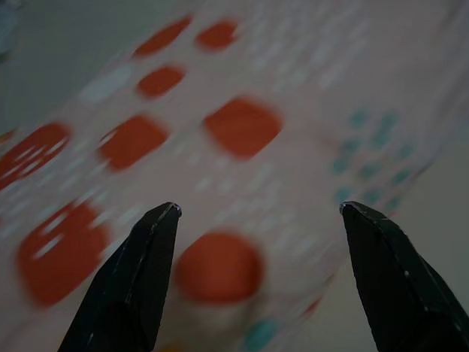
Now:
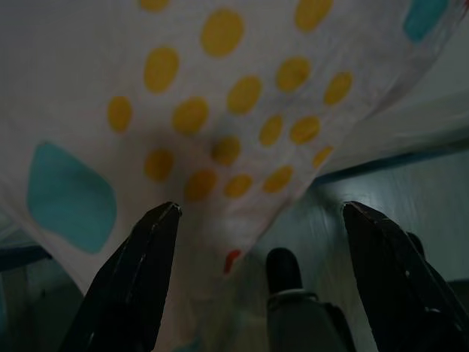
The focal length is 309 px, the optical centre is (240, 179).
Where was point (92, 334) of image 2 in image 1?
on the gripper
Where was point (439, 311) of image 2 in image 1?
on the gripper
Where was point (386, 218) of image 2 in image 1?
on the gripper
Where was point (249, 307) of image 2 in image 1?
out of view
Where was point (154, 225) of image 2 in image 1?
on the gripper
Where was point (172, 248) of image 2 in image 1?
on the gripper
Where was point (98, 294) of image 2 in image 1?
on the gripper
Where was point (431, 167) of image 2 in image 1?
out of view
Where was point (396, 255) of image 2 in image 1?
on the gripper
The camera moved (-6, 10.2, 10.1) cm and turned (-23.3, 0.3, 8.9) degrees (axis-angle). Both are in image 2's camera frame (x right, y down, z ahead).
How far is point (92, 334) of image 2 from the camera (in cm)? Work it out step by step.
In image 1: it moves with the camera, so can't triangulate
Depth by eye ≈ 6.1 cm
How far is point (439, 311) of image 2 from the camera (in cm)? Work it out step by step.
In image 1: it moves with the camera, so can't triangulate
Depth by eye ≈ 6.5 cm
